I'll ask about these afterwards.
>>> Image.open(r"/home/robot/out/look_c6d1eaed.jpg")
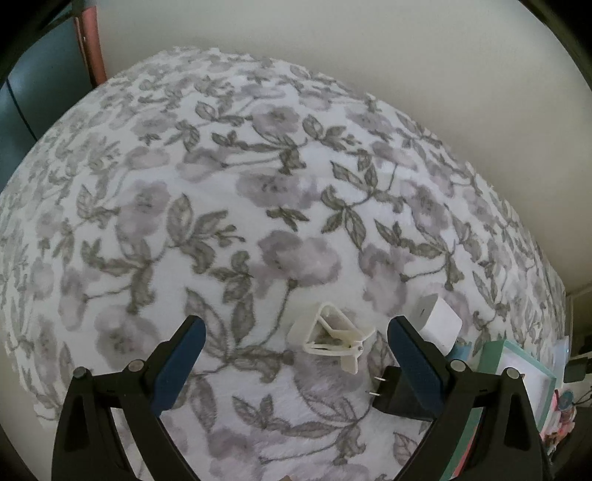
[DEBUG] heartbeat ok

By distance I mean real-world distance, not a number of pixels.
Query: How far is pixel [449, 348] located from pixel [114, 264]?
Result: Best guess: 30.6 cm.
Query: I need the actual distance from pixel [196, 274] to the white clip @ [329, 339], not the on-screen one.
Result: About 11.7 cm, straight-line.
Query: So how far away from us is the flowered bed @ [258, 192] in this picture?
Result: Close to 20.5 cm.
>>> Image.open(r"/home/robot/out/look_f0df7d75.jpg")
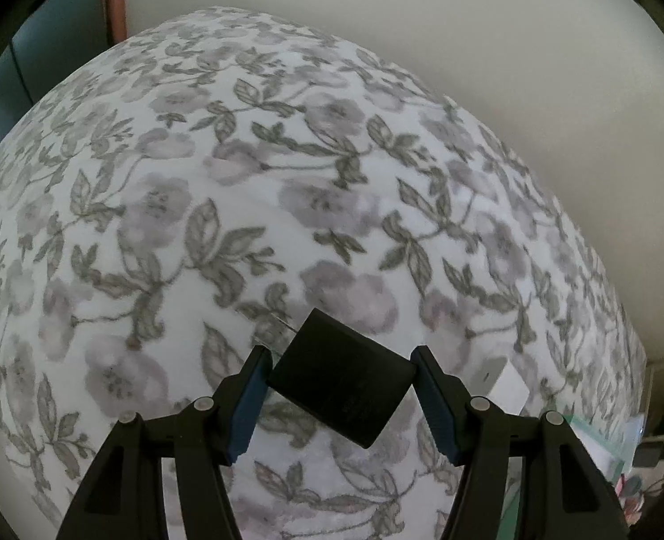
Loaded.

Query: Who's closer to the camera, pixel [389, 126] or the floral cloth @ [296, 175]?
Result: It looks like the floral cloth @ [296, 175] is nearer.
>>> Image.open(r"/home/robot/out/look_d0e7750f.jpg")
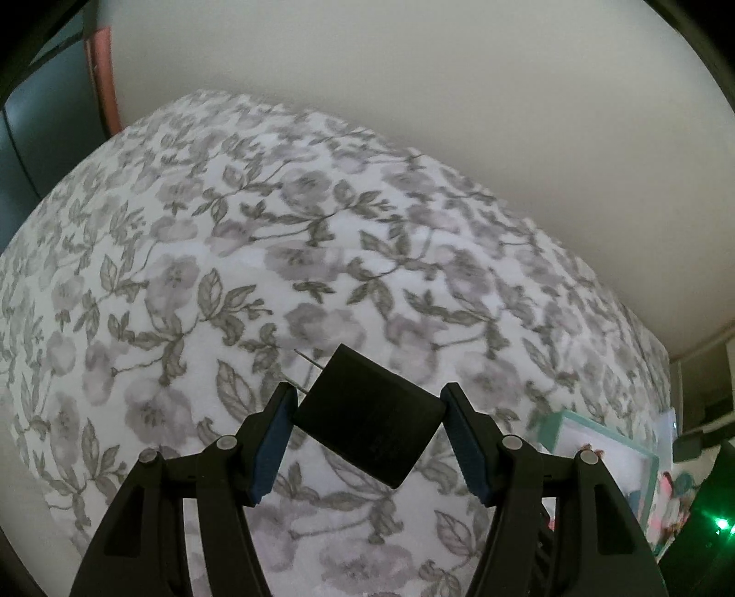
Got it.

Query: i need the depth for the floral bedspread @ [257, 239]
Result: It's about 26.6 cm away.
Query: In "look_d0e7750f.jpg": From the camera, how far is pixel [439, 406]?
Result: Maybe 10.2 cm.
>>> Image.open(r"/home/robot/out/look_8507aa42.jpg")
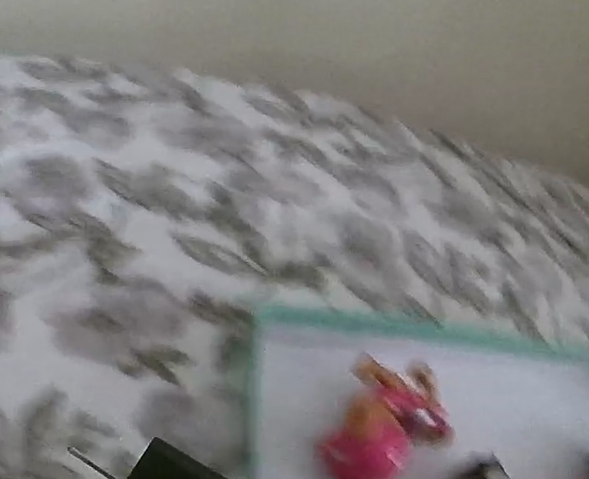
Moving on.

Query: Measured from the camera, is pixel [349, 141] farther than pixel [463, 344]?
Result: Yes.
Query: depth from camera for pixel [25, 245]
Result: 29.1 cm.
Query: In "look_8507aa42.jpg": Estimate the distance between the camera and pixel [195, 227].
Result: Roughly 33.4 cm.
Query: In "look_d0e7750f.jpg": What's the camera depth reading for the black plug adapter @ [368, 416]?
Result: Roughly 10.1 cm from the viewpoint.
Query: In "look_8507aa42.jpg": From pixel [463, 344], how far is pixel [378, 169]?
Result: Just about 18.5 cm.
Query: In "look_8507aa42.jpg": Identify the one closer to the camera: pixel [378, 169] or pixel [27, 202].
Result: Pixel [27, 202] is nearer.
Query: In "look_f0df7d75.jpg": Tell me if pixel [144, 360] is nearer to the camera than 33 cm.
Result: Yes.
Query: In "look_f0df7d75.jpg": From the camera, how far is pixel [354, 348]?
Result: Roughly 10.3 cm from the viewpoint.
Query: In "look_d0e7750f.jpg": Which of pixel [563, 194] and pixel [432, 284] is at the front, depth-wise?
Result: That's pixel [432, 284].
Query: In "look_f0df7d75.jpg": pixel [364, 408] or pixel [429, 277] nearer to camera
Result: That's pixel [364, 408].
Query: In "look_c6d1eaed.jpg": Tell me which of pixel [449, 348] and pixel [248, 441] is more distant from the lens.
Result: Pixel [449, 348], by depth.
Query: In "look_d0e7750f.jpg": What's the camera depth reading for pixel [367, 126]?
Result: That's 42.3 cm.
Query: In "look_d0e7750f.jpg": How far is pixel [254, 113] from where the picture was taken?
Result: Pixel [254, 113] sits about 39.0 cm away.
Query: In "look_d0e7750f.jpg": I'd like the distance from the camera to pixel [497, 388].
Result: About 24.5 cm from the camera.
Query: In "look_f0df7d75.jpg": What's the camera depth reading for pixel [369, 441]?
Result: 9.1 cm.
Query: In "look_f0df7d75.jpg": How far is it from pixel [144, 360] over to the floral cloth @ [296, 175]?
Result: It's about 17.4 cm.
